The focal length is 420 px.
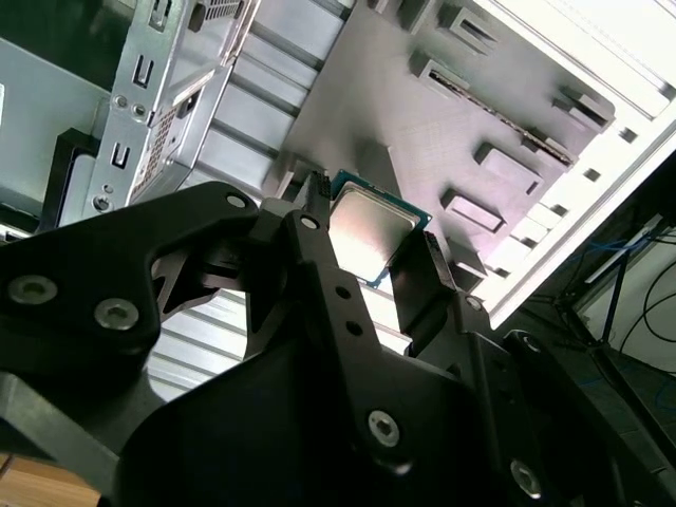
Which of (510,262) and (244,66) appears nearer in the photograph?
(244,66)

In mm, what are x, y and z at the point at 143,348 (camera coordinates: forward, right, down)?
(65, -30, 15)

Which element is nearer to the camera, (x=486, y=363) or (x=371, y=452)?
(x=371, y=452)

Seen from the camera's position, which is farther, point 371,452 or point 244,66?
point 244,66

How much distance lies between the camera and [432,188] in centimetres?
36.3

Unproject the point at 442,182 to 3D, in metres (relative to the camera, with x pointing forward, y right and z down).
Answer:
(0.360, 0.091, -0.060)

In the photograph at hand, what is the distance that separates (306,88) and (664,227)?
1191 mm

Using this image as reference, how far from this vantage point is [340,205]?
0.14 meters

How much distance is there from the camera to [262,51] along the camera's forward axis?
0.31 meters

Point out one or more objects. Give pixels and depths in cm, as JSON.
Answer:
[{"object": "grey fixture plate", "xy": [424, 117], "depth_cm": 33.0}, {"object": "cpu", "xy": [373, 223], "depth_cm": 14.8}]

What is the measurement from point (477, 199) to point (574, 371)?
1.71m

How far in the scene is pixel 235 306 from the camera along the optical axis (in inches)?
17.43

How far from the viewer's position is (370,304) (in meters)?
0.44

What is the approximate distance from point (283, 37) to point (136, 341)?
29.5 centimetres

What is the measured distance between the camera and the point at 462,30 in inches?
10.91

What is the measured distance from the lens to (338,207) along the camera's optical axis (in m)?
0.14

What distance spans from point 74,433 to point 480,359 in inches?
3.05

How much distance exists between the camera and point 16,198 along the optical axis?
19.9cm
